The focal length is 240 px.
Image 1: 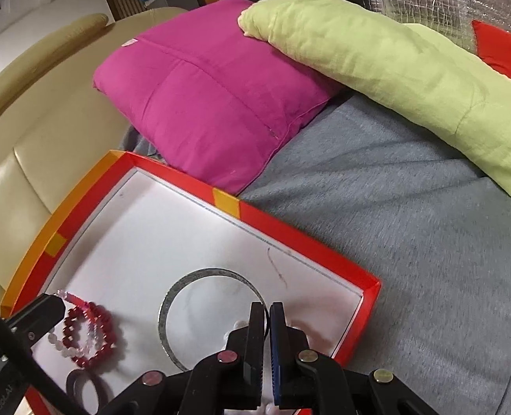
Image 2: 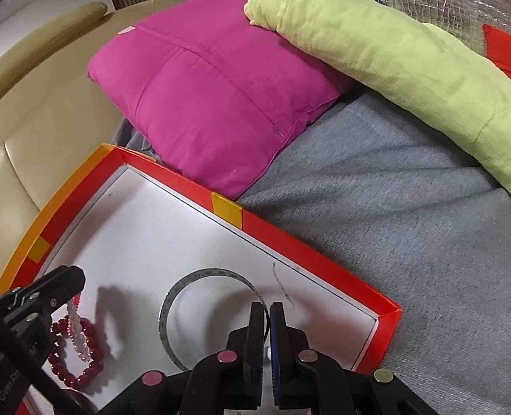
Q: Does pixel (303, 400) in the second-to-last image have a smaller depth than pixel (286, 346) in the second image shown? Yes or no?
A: Yes.
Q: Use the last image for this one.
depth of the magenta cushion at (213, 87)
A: 23.8 cm.
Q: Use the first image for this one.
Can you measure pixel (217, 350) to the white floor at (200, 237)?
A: 8.9 cm.
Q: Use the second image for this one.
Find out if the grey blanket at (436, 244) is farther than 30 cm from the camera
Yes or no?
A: No.
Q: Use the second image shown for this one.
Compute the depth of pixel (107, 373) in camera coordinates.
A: 11.3 cm.
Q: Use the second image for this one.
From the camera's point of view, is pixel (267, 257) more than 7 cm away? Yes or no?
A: Yes.
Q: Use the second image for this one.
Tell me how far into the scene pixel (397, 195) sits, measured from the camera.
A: 18.6 cm.
